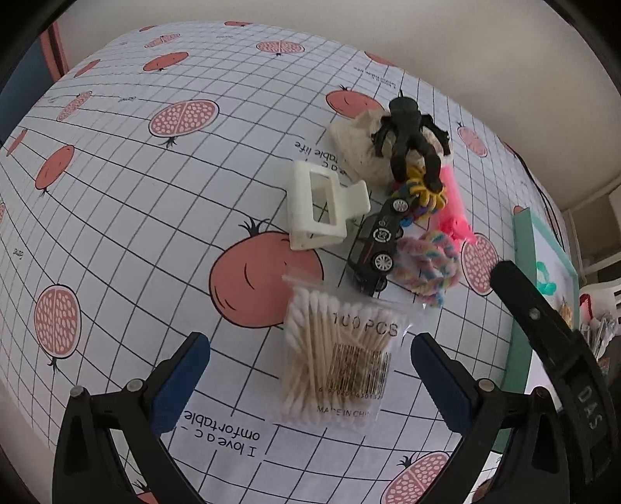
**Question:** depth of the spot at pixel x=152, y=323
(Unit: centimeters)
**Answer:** 12.1 cm

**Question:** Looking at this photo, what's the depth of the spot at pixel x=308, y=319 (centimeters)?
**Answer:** 11.6 cm

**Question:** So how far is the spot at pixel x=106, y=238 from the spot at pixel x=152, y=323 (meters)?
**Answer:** 0.076 m

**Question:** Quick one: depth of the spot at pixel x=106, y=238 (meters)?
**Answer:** 0.126 m

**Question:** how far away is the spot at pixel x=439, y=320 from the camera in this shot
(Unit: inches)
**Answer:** 6.3 in

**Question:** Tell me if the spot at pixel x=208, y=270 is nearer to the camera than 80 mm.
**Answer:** no

